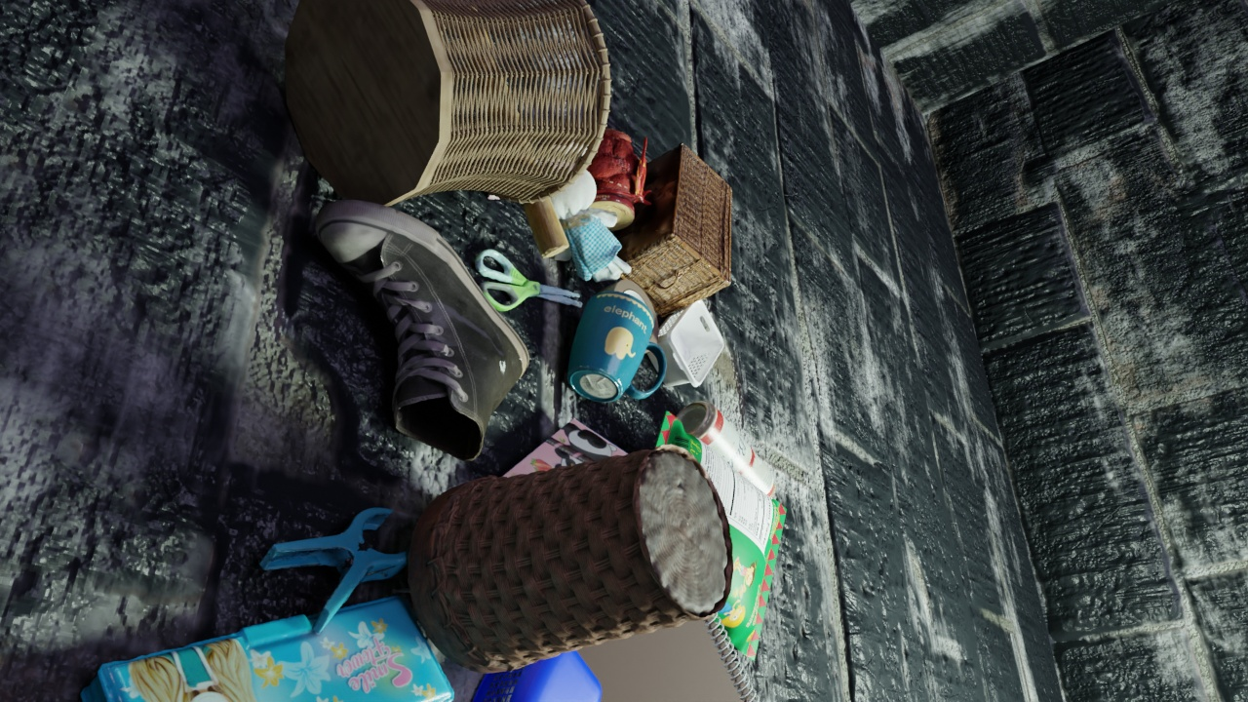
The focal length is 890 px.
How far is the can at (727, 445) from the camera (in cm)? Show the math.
Edges: (679, 410), (774, 486)
Actual span ~ 15.7 cm
Span in pixels = sqrt((774 - 679)**2 + (486 - 410)**2) = 122 px
Depth = focal length * actual span / span in pixels = 890 * 15.7 / 122 = 114.5 cm
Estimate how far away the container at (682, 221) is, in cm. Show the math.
Edges: (673, 148), (672, 313)
Actual span ~ 21.8 cm
Span in pixels = sqrt((673 - 672)**2 + (313 - 148)**2) = 165 px
Depth = focal length * actual span / span in pixels = 890 * 21.8 / 165 = 117.6 cm
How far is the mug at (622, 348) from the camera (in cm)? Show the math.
Edges: (616, 282), (616, 400)
Actual span ~ 13.2 cm
Span in pixels = 400 - 282 = 118 px
Depth = focal length * actual span / span in pixels = 890 * 13.2 / 118 = 99.6 cm
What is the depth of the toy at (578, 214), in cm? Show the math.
Edges: (607, 129), (606, 281)
Actual span ~ 17.5 cm
Span in pixels = sqrt((607 - 606)**2 + (281 - 129)**2) = 152 px
Depth = focal length * actual span / span in pixels = 890 * 17.5 / 152 = 102.5 cm
